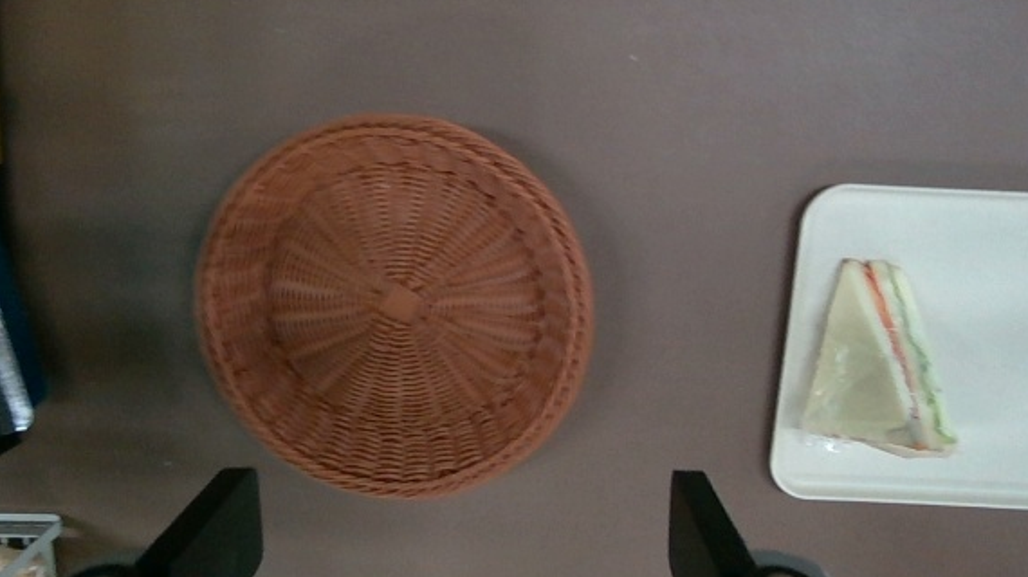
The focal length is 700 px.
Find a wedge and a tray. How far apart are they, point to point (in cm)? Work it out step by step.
Wedge: at (879, 365), depth ≈ 56.6 cm
Tray: at (1023, 267), depth ≈ 54.9 cm
Offset across the image ≈ 13.3 cm
Depth offset = 56.6 - 54.9 = 1.7 cm
Distance = sqrt(offset across the image^2 + depth offset^2) = sqrt(13.3^2 + 1.7^2) = 13.4 cm
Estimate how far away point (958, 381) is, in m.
0.57
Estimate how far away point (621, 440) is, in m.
0.59
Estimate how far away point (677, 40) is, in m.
0.52
